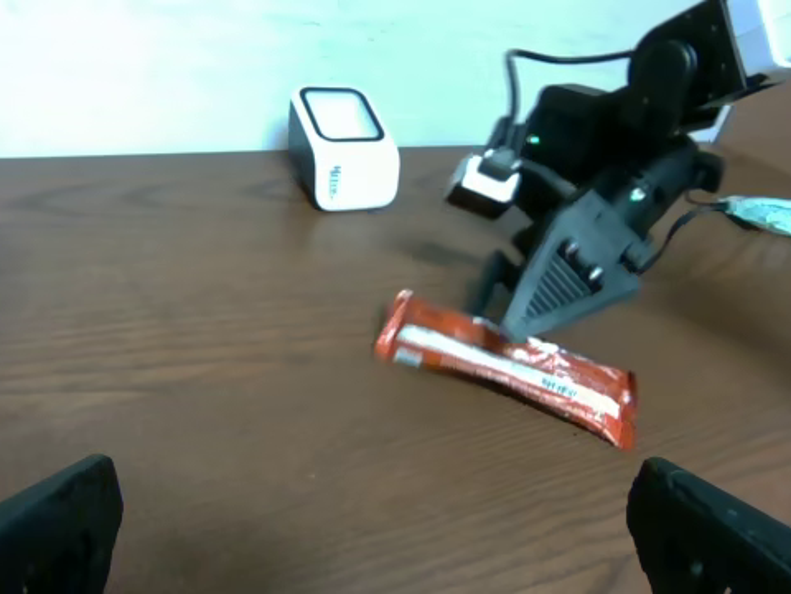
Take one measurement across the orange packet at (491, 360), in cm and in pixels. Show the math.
Physical span ≈ 17.5 cm
Endpoints: (387, 321), (635, 414)
Span in the image = sqrt((635 - 387)^2 + (414 - 321)^2) = 265 px
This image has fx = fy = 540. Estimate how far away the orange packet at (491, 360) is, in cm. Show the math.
Distance from the camera = focal length * physical span / span in the image = 540 * 17.5 / 265 = 35.7 cm
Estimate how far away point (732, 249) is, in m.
0.600
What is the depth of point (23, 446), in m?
0.272
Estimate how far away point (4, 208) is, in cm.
44.7
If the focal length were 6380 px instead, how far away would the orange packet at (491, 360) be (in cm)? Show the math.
Distance from the camera = focal length * physical span / span in the image = 6380 * 17.5 / 265 = 421.3 cm
